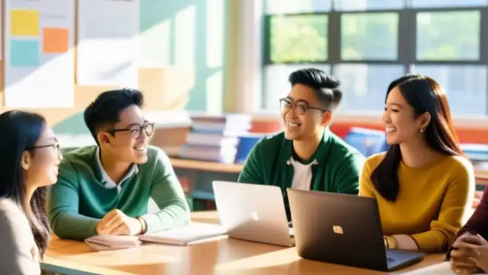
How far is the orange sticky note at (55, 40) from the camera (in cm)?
570.7
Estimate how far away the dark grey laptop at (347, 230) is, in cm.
252.1
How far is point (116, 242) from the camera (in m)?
2.844
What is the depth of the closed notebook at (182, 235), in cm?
297.5
